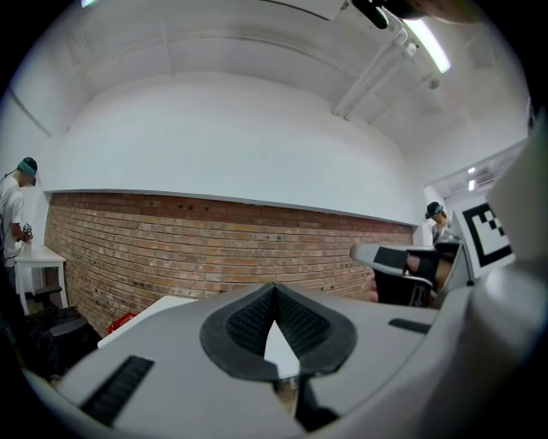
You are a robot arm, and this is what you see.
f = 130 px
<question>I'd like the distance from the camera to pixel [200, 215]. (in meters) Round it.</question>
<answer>I'd say 0.84 m.</answer>
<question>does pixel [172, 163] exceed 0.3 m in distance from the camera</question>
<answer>yes</answer>
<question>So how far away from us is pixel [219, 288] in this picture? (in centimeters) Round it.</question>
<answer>It's about 78 cm away.</answer>
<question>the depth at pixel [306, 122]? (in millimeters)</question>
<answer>It's roughly 1133 mm from the lens.</answer>
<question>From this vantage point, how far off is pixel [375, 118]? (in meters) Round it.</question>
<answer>Pixel [375, 118] sits about 1.56 m away.</answer>
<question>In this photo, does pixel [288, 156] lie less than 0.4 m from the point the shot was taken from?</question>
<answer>no</answer>
